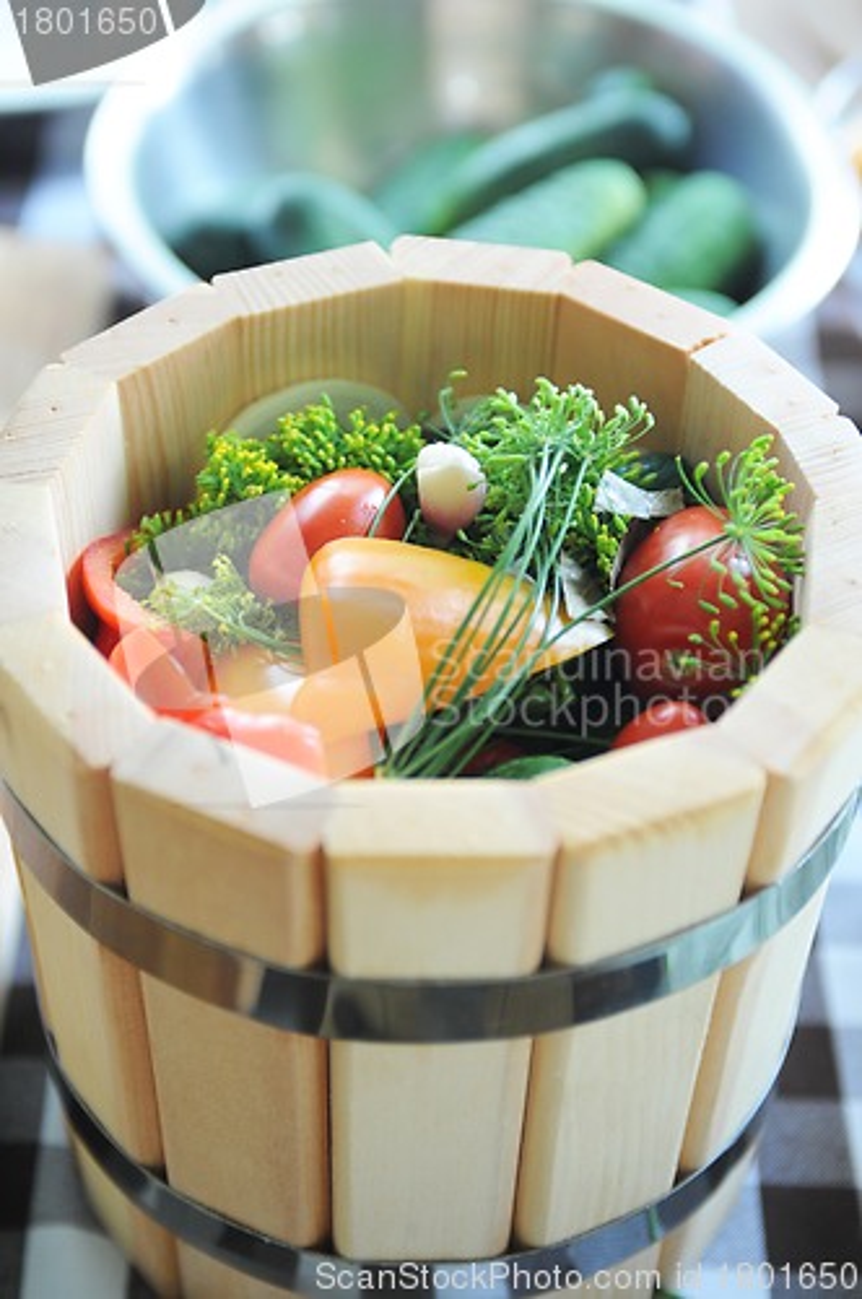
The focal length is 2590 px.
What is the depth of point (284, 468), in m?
0.832
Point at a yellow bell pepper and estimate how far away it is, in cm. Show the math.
Pixel: (427, 619)
Edges: (302, 596), (606, 637)
Size in the image = sqrt((606 - 302)^2 + (637 - 596)^2) = 307 px
Physical size: about 9.0 cm
Distance = focal length * physical size / size in the image = 2590 * 9.0 / 307 = 75.9 cm
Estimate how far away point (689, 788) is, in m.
0.674
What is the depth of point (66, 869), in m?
0.726
